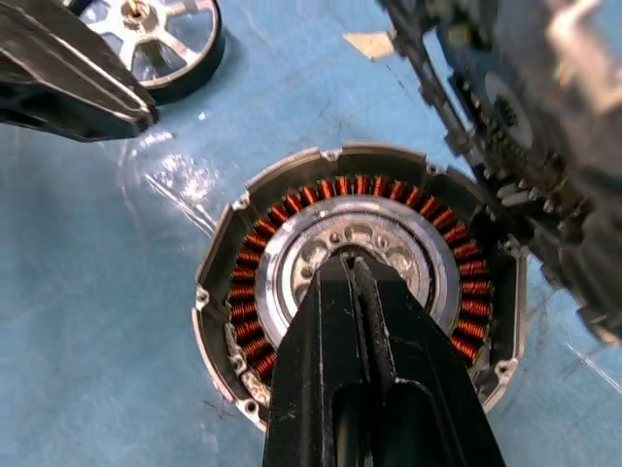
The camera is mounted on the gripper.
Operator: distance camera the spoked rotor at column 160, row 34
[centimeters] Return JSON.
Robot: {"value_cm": 19.2}
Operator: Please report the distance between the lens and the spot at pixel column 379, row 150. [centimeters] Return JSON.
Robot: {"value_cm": 12.7}
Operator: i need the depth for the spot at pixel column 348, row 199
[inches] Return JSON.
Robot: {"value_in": 5.0}
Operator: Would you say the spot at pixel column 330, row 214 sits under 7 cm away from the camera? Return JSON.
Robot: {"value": false}
